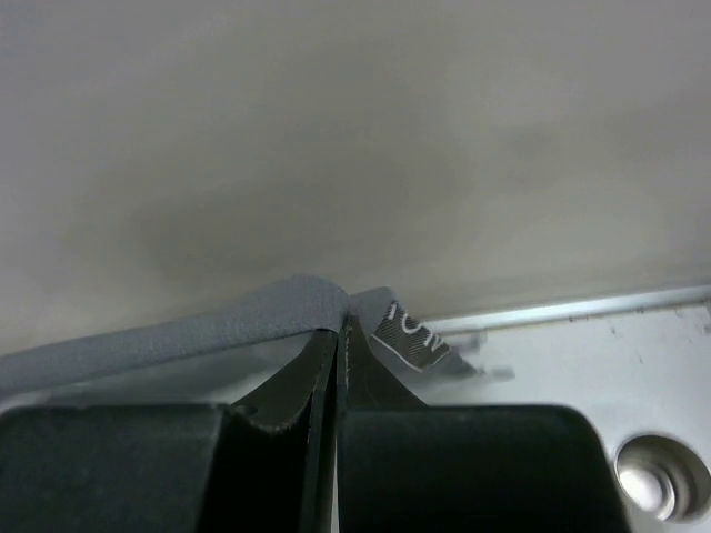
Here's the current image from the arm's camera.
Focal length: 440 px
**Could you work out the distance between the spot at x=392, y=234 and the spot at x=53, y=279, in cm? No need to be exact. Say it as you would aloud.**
forty-six centimetres

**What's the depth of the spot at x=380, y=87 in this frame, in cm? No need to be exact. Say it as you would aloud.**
thirty-six centimetres

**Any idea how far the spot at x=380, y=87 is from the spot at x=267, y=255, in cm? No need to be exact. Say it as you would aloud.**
twenty-six centimetres

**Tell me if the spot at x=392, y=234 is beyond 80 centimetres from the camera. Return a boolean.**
false

